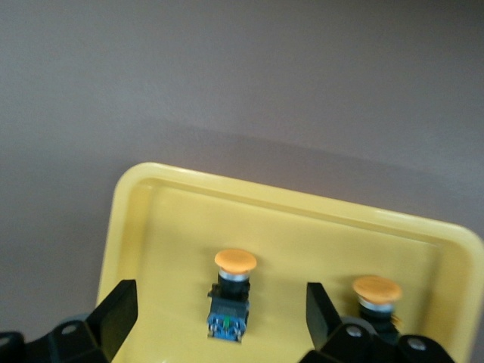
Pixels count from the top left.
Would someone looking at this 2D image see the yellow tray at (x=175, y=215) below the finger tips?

No.

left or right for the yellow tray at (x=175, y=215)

Confirmed: left.

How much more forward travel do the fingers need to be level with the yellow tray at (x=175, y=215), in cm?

13.6 cm.

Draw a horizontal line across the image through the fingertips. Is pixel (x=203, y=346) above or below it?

In the image, pixel (x=203, y=346) is below the fingertips.

